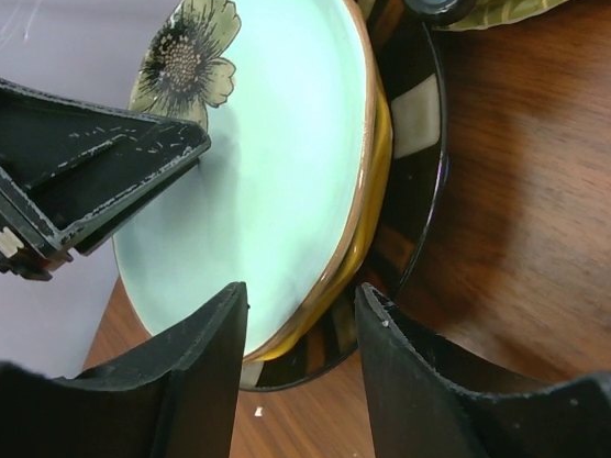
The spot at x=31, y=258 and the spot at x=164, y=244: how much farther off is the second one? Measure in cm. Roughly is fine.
approximately 8 centimeters

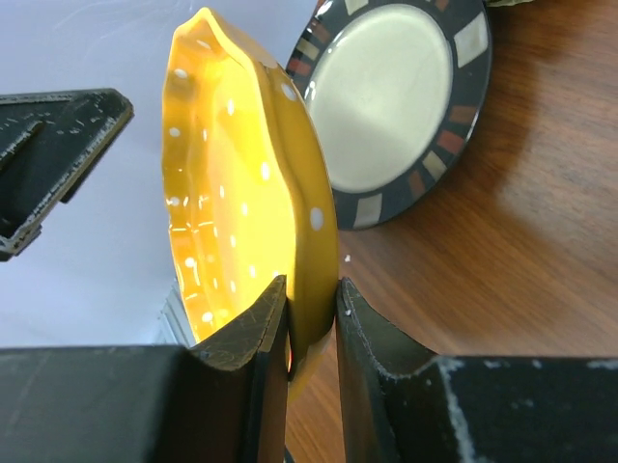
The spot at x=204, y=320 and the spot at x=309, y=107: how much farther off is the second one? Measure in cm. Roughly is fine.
approximately 13 centimeters

